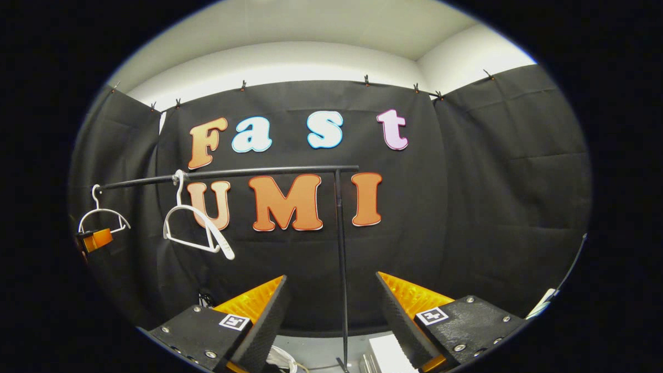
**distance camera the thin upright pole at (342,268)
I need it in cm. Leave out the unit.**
46.4

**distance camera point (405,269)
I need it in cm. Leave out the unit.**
94.1

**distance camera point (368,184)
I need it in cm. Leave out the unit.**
97.9

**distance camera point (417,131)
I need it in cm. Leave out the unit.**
108.6

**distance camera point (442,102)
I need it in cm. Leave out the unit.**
108.2

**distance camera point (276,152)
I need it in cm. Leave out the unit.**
93.7

